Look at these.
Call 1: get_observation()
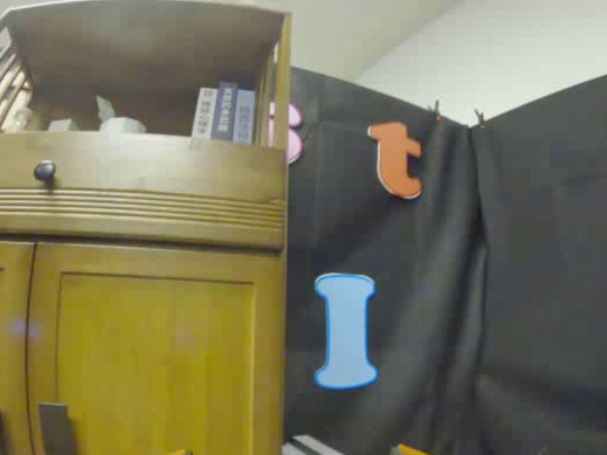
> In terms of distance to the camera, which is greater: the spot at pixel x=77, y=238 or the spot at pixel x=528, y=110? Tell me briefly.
It's the spot at pixel x=528, y=110.
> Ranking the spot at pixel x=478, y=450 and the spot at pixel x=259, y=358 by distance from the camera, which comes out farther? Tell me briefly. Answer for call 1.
My answer is the spot at pixel x=478, y=450.
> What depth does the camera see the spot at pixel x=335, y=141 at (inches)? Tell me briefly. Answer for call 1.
Depth: 40.6 in.
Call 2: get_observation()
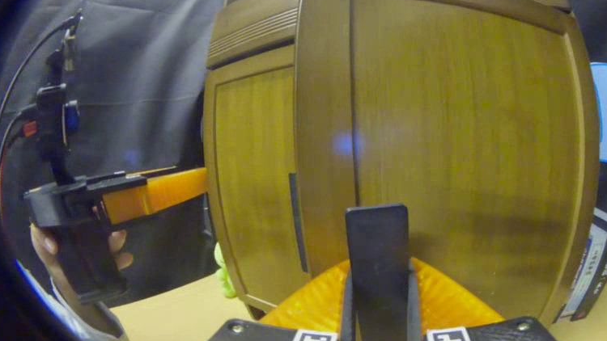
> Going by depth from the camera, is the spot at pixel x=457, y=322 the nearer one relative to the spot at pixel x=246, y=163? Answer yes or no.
yes
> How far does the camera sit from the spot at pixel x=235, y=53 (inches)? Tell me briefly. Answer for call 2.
11.2 in from the camera.
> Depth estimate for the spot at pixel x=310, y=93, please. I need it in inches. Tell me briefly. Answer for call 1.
Maybe 42.1 in.
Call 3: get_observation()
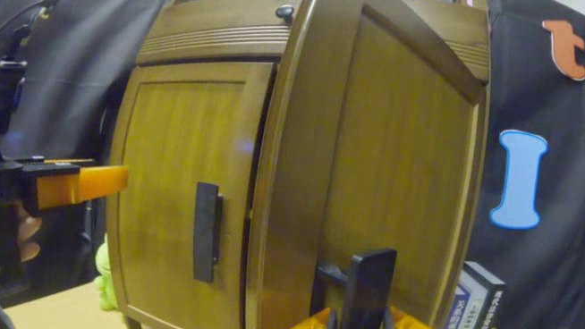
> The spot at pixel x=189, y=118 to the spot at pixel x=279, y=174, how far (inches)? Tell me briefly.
roughly 9.0 in
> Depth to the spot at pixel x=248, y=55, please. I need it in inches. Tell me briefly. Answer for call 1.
Somewhere near 28.7 in.
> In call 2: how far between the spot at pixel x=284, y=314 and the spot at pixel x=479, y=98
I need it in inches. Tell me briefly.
approx 6.0 in
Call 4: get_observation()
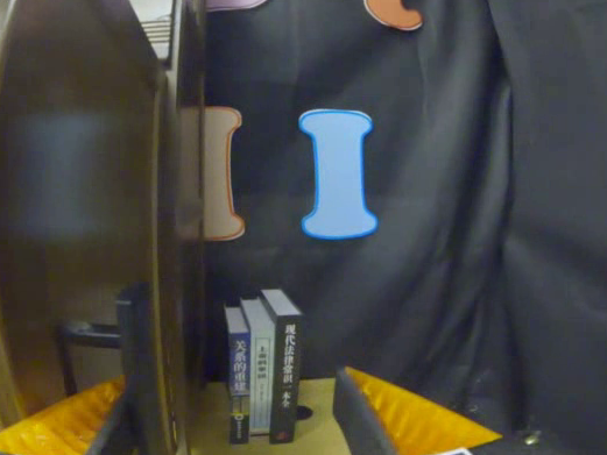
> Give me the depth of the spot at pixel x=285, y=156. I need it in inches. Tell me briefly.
The depth is 28.6 in.
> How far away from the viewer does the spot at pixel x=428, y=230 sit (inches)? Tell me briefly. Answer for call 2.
It's roughly 5.1 in from the lens.
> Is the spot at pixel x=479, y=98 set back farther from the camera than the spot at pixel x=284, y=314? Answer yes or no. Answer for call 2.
yes
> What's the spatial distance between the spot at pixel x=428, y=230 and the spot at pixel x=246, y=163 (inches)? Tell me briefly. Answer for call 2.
Roughly 9.0 in.
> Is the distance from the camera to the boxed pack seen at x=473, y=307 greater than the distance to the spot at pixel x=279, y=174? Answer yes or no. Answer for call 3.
yes
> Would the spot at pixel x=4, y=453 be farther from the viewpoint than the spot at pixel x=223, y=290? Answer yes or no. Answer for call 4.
no
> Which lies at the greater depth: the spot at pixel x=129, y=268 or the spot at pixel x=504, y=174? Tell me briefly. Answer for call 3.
The spot at pixel x=504, y=174, by depth.
